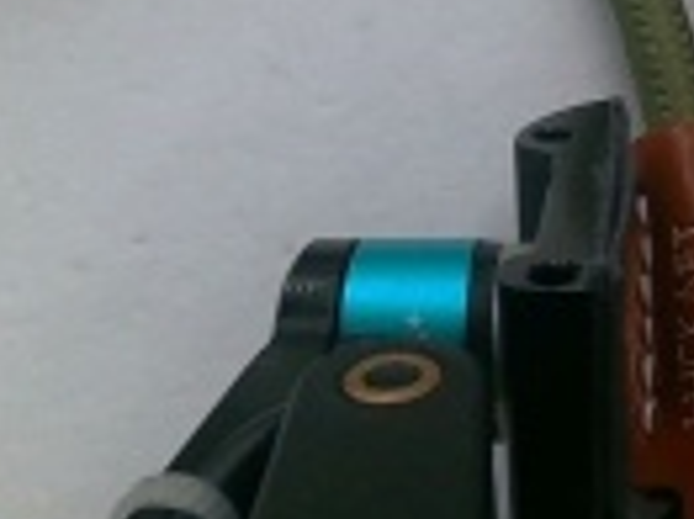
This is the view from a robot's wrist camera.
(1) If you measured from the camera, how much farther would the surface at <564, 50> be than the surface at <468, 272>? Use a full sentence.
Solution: Subtracting the depth of the surface at <468, 272> from that of the surface at <564, 50> gives 3.7 centimeters.
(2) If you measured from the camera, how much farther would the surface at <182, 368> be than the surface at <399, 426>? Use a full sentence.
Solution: Subtracting the depth of the surface at <399, 426> from that of the surface at <182, 368> gives 4.8 centimeters.
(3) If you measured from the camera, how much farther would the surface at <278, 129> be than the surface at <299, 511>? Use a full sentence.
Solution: Subtracting the depth of the surface at <299, 511> from that of the surface at <278, 129> gives 6.0 centimeters.
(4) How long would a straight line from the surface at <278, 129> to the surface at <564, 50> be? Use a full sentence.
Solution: In the real scene, the surface at <278, 129> and the surface at <564, 50> are separated by 3.1 centimeters, point to point.
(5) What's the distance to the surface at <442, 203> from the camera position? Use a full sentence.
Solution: The camera is separated from the surface at <442, 203> by 11.7 centimeters.
